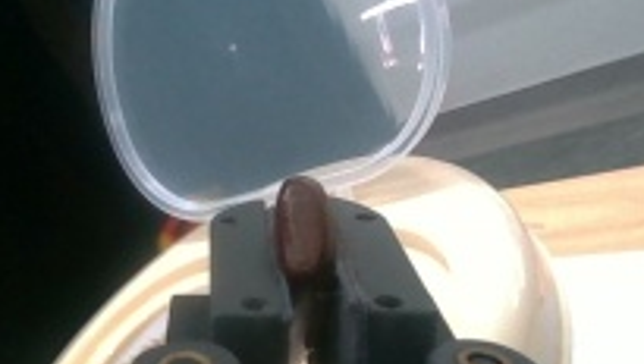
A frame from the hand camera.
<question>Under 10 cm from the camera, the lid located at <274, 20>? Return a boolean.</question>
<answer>False</answer>
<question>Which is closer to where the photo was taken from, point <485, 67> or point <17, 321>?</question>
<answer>Point <17, 321>.</answer>
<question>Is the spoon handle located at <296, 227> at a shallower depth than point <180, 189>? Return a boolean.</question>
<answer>True</answer>
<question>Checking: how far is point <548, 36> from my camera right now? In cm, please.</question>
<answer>184 cm.</answer>
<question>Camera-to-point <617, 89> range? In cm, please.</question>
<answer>184 cm.</answer>
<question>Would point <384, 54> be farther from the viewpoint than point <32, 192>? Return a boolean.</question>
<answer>False</answer>
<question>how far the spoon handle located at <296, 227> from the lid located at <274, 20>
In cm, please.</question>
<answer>16 cm.</answer>
